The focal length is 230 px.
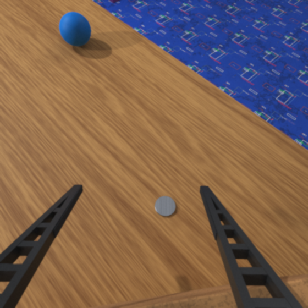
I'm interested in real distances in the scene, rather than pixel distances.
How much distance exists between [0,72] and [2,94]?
3.9 cm

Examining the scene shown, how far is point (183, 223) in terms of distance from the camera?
208 mm

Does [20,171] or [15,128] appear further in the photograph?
[15,128]

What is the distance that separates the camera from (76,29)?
291 mm

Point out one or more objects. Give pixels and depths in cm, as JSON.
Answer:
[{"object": "coin", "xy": [165, 206], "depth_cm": 21.2}, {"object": "ball", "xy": [75, 29], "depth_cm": 29.1}]

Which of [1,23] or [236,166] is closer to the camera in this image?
[236,166]

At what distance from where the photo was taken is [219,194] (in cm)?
22.2

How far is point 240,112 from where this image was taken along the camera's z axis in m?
0.274

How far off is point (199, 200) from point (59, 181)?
13.3 cm

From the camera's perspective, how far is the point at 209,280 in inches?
7.32

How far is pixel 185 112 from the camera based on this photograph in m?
0.271

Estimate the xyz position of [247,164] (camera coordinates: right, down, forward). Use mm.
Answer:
(95, 10, 240)

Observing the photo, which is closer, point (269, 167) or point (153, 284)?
point (153, 284)

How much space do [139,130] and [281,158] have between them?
0.152 meters

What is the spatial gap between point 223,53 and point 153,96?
1279 millimetres

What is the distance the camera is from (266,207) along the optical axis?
0.218m

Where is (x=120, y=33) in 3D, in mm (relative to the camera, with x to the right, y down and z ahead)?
(-48, -175, 340)

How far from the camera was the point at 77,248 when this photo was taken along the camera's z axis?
194mm
